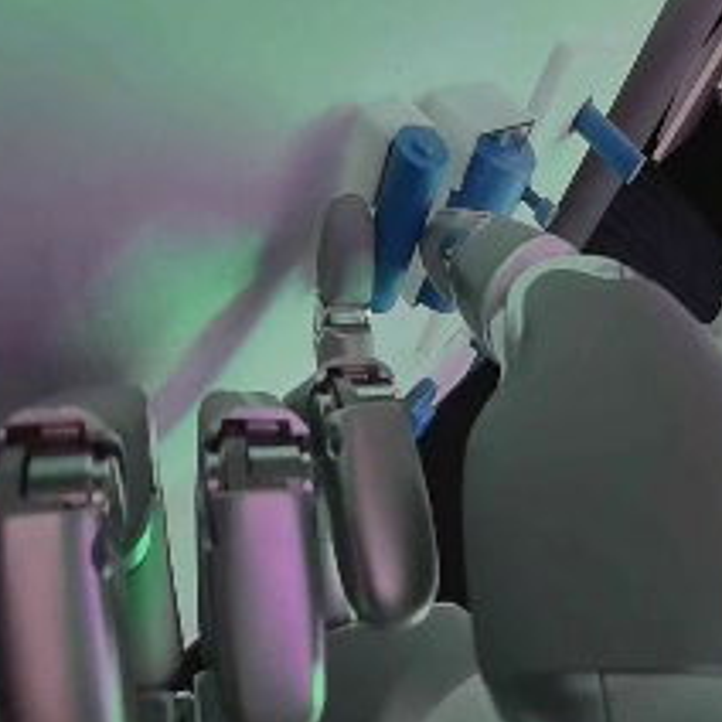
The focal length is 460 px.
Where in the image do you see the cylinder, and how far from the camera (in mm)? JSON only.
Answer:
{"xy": [410, 185], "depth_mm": 112}

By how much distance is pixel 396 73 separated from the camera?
0.113m

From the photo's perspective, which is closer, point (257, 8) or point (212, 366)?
point (257, 8)

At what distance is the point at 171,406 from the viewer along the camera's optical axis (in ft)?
0.432

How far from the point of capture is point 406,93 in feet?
0.396

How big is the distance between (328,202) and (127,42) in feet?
0.236

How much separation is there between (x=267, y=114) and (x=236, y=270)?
0.037m

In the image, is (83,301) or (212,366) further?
(212,366)

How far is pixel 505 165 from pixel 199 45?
9.4 centimetres

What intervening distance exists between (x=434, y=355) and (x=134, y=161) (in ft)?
0.906

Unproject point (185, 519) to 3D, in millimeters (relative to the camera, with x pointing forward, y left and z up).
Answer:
(180, 73, -52)

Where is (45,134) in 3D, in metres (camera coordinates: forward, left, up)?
(0.061, 0.051, 0.028)

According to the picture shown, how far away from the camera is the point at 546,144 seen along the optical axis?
208 mm

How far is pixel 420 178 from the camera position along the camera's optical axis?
0.361 feet

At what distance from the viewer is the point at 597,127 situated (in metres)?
0.207

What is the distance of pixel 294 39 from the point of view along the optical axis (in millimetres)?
85

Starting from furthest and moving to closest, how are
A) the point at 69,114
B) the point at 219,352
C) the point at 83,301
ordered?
the point at 219,352 → the point at 83,301 → the point at 69,114

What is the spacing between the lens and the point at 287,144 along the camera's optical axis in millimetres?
103
